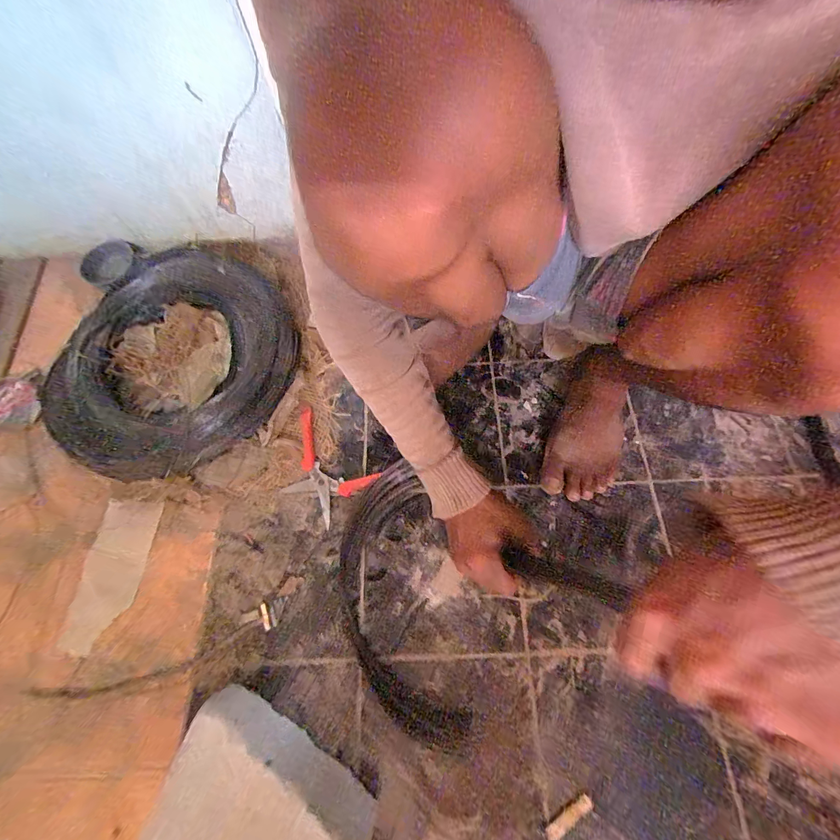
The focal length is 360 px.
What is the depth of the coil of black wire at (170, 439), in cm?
53.5
